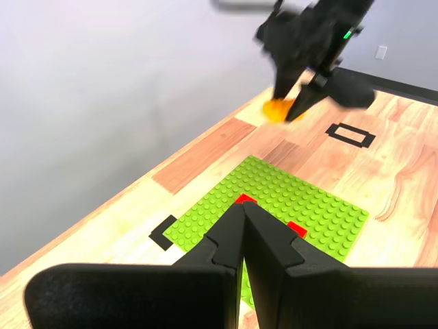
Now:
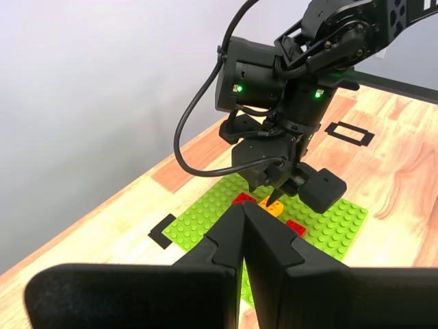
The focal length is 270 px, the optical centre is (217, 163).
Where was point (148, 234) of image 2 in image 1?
[149, 236]
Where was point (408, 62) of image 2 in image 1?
[408, 63]
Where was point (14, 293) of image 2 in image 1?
[14, 295]
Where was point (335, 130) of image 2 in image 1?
[336, 131]
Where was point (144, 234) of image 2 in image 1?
[144, 236]
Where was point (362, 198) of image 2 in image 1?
[363, 200]
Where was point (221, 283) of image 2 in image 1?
on the gripper
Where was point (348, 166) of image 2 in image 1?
[348, 167]
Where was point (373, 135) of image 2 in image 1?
[374, 136]
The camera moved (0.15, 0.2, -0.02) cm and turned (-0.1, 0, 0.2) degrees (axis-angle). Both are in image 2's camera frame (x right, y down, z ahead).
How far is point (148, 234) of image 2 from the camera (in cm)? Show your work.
In image 1: (149, 236)
Lens distortion: small
Without the rotation = (149, 236) rotated by (0.1, 0, -0.2) degrees = (149, 236)
Shift in y = 236 − 234 = 2 px, too small to triangulate
Estimated depth ≈ 46.0 cm
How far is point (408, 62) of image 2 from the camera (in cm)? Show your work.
In image 1: (408, 63)
Lens distortion: small
Without the rotation = (408, 63) rotated by (0.1, 0, -0.2) degrees = (408, 62)
Shift in x = 408 − 408 = 0 px, too small to triangulate
Estimated depth ≈ 220.0 cm
